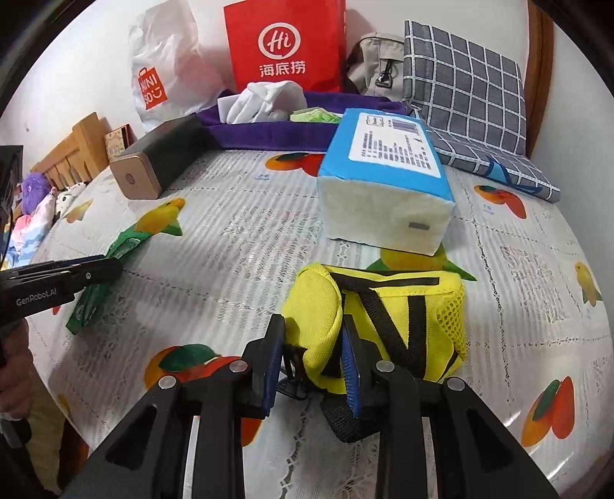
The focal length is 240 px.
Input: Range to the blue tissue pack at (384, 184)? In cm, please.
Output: 12.9
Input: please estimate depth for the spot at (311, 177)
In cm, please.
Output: 23.4
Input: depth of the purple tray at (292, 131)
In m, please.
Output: 0.257
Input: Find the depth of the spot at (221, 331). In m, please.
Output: 0.133
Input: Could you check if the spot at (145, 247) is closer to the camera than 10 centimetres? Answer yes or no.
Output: No.
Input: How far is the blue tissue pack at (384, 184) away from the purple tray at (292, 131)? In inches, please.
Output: 7.3
